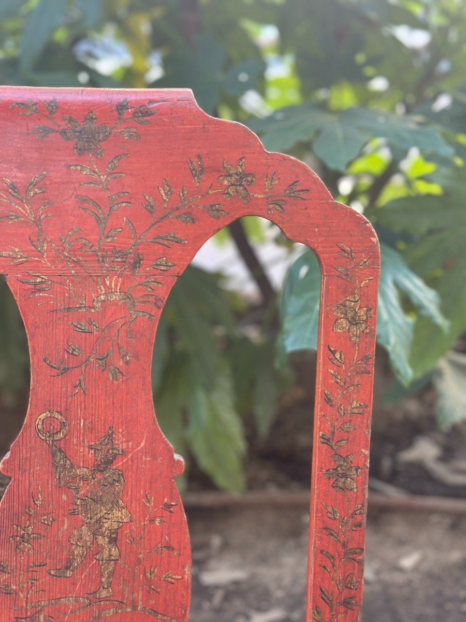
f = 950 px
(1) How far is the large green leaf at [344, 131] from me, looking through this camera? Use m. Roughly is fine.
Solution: 1.16 m
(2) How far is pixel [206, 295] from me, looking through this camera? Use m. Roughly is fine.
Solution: 1.64 m
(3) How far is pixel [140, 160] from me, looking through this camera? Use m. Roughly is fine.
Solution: 0.83 m
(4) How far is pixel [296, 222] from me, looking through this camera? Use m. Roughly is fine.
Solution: 0.84 m
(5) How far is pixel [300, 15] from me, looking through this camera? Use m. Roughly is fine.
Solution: 1.66 m
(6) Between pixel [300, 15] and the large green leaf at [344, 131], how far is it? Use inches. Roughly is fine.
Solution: 23 in
